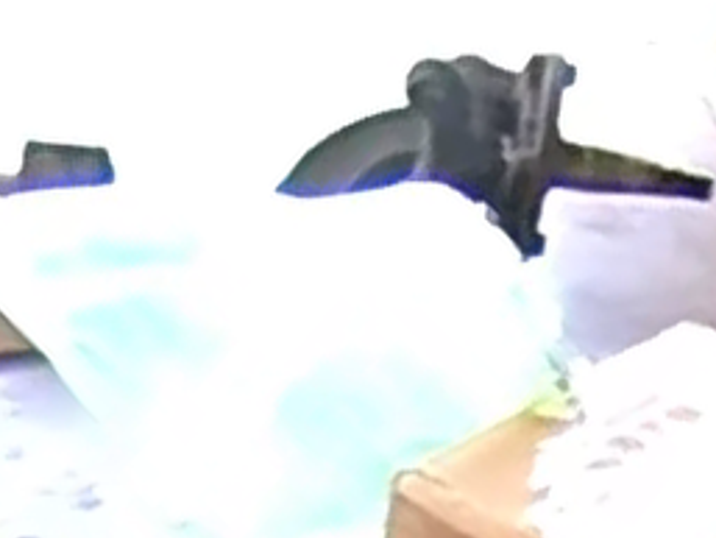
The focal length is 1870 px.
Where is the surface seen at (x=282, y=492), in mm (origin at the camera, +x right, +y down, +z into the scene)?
(-44, 130, 1095)

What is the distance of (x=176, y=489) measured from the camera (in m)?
1.131

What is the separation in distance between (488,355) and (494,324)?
0.057 ft

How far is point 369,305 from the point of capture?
3.425 feet

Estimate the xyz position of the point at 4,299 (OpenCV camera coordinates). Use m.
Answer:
(-0.169, 0.015, 0.908)

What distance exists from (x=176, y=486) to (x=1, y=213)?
0.303 m

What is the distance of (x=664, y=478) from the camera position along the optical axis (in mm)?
836

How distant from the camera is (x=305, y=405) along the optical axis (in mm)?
1088

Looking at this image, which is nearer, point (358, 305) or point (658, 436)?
point (658, 436)

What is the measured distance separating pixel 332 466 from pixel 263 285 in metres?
0.112

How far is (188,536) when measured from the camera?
3.636 feet

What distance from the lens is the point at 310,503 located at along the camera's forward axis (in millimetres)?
1087

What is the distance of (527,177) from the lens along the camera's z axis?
51.98 inches

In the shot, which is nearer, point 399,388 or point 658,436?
point 658,436

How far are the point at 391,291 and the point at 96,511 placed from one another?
0.248 metres

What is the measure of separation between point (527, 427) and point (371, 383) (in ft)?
0.627

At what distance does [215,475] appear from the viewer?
1121 mm

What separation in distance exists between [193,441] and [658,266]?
51.8 cm

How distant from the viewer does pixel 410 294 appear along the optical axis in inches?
40.39

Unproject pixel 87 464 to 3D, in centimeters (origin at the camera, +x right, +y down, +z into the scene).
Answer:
(-17.0, 12.3, 118.6)
